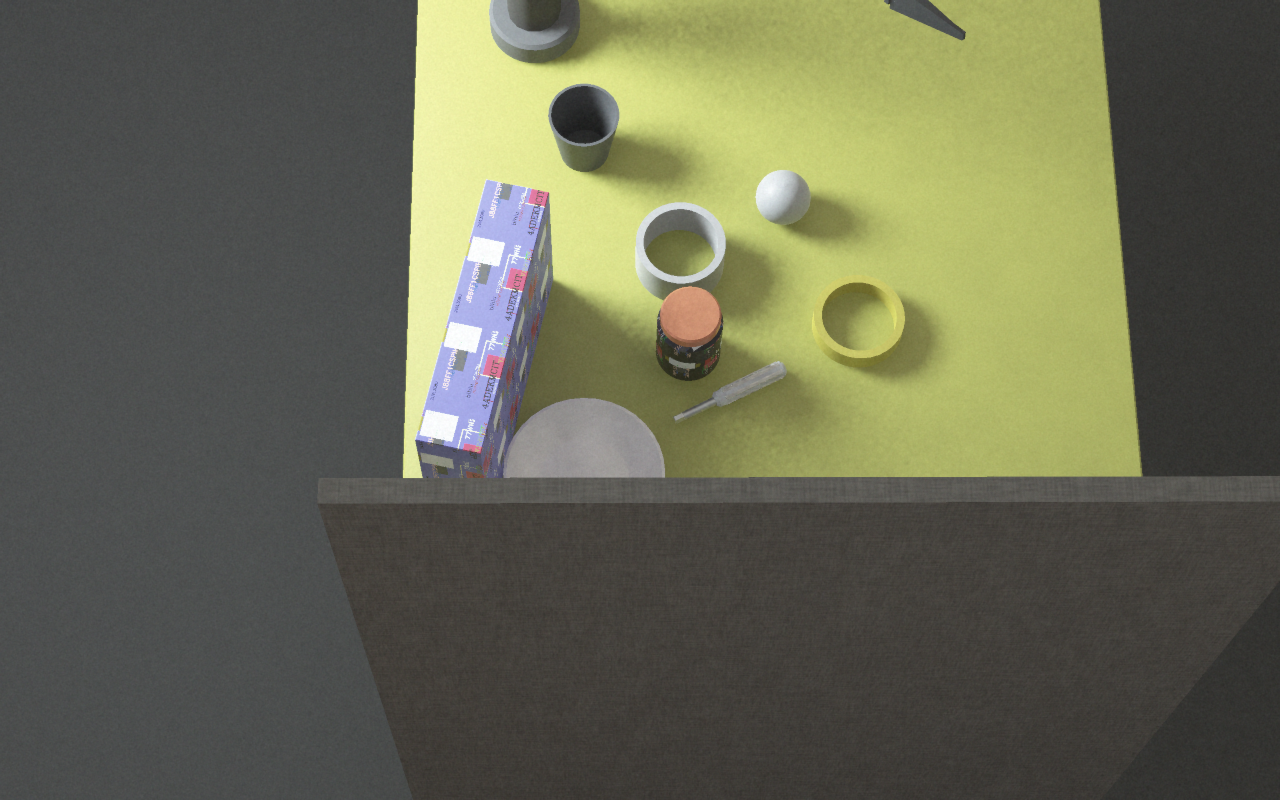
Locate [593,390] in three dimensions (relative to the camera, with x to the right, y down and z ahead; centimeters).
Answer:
(-4.7, -1.0, 247.4)

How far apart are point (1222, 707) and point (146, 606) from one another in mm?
1475

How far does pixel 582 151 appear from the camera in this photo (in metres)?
2.507

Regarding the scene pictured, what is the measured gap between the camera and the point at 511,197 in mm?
2336

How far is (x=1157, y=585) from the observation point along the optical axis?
199.4 centimetres

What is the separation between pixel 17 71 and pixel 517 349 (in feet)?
5.316

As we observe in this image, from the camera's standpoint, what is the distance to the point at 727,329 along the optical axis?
8.206 feet

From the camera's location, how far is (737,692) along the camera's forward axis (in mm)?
2287

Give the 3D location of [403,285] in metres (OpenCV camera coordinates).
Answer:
(-0.343, -0.166, 3.547)

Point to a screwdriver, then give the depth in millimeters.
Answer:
(737,389), 2458 millimeters

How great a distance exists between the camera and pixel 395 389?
348.5 cm

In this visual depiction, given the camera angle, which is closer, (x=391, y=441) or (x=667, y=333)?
(x=667, y=333)

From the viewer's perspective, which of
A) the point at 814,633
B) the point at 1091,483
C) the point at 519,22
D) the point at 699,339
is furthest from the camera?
the point at 519,22

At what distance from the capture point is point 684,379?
246.9 centimetres

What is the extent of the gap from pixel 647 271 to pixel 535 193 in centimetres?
18.8

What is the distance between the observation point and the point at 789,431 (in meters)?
2.459

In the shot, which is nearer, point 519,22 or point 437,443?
point 437,443

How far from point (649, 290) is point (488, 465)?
1.011 ft
